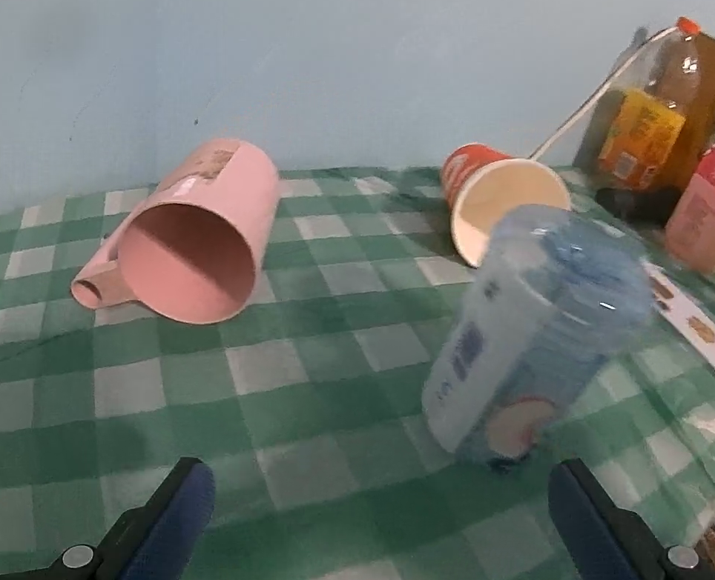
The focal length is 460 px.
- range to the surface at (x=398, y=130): 42 cm.
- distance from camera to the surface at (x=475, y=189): 30 cm.
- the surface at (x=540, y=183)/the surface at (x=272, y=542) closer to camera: The surface at (x=272, y=542).
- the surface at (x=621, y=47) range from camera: 44 cm.
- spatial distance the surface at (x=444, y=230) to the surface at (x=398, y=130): 13 cm.
